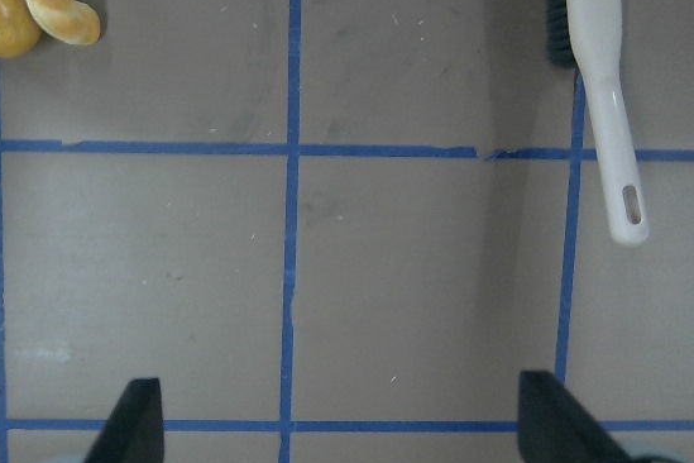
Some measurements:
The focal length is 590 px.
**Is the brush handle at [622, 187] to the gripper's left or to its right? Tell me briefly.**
My answer: right.

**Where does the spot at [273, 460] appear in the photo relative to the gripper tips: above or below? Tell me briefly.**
The spot at [273, 460] appears below the gripper tips in the photo.

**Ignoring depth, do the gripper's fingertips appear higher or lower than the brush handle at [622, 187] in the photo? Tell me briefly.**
In the photo, the gripper's fingertips appear lower than the brush handle at [622, 187].

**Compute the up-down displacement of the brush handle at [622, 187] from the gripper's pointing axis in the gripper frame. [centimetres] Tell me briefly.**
Should be 2.4 centimeters up.

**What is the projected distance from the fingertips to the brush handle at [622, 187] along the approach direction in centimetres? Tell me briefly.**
Something like 25.6 centimeters.

